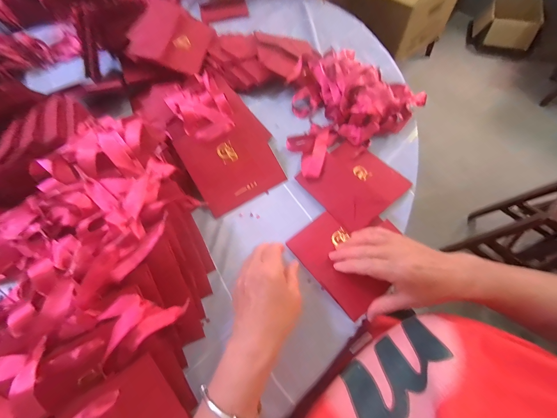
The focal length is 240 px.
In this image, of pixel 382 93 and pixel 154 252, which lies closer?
pixel 154 252

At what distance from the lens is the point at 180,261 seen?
303 mm

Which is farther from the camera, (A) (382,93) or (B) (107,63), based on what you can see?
(B) (107,63)

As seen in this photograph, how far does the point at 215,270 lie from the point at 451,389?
0.285 metres

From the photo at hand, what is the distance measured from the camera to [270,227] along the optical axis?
38.0 cm

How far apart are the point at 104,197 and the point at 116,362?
0.614 feet

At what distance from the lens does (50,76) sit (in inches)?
24.44

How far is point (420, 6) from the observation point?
43.78 inches

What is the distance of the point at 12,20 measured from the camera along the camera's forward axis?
0.741 m

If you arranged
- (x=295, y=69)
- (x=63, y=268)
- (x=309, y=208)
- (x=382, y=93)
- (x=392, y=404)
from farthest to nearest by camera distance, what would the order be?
(x=295, y=69) → (x=382, y=93) → (x=309, y=208) → (x=63, y=268) → (x=392, y=404)

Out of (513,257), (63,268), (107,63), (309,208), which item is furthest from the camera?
(513,257)

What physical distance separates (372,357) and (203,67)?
0.614 m

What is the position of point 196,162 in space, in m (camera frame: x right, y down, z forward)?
(-0.131, -0.074, 0.378)

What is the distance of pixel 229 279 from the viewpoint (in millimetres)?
343

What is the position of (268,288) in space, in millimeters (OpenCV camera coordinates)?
(-10, 83, 249)

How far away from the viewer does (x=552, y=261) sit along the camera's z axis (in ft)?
3.332

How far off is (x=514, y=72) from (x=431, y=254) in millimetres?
2609

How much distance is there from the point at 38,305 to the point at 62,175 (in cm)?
16.0

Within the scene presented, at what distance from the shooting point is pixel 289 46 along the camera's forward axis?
525mm

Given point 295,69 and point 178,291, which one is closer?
point 178,291

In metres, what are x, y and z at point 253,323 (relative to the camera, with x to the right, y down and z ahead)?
(-0.025, 0.115, 0.240)

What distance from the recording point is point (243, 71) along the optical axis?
19.97 inches

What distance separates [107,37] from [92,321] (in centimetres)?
59.1
